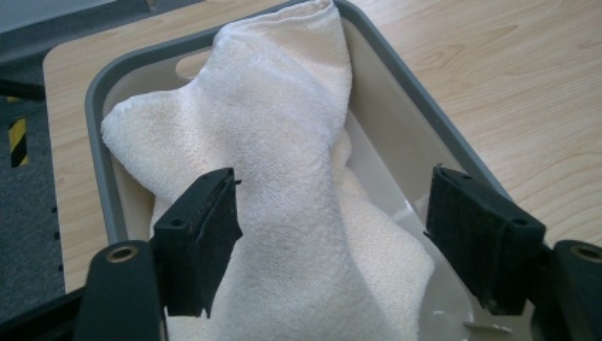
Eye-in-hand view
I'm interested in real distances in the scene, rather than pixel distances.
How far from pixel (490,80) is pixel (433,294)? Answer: 21.9 centimetres
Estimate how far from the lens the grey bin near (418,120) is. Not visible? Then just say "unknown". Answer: 19.9 centimetres
